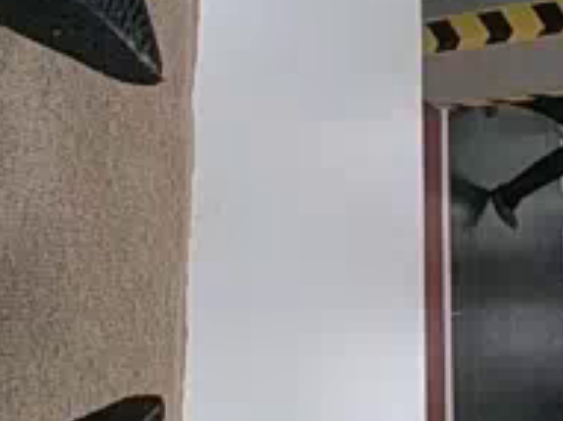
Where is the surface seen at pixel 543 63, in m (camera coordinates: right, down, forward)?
(0.998, -0.569, 2.326)

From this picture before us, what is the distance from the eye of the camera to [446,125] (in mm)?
3183

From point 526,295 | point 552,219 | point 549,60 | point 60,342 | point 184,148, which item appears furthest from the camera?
point 552,219

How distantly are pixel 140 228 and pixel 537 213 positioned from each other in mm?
5329

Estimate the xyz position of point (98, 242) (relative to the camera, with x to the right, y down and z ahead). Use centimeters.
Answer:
(-7.0, 1.3, 27.1)

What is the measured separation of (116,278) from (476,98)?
2744 mm

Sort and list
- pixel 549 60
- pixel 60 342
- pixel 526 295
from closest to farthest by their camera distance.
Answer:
pixel 60 342 → pixel 549 60 → pixel 526 295

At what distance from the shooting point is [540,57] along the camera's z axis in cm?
228.4

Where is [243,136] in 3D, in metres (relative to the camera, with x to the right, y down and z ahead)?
(-0.020, -0.041, 0.374)

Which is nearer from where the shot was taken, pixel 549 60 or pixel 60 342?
pixel 60 342

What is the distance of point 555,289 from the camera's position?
18.392ft

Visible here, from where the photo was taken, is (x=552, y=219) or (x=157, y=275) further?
(x=552, y=219)

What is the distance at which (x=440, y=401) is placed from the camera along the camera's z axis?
2949 mm

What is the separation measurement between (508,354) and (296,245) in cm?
404.3

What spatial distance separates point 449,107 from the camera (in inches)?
127.78

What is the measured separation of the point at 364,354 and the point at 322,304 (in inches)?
2.81

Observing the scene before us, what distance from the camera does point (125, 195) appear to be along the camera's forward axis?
0.282 m

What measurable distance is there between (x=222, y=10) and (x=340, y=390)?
0.258m

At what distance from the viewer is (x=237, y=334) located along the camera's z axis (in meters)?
0.358

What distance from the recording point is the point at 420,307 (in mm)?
569

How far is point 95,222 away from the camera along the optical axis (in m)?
0.270

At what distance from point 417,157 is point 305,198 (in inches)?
7.78

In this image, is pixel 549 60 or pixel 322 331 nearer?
pixel 322 331
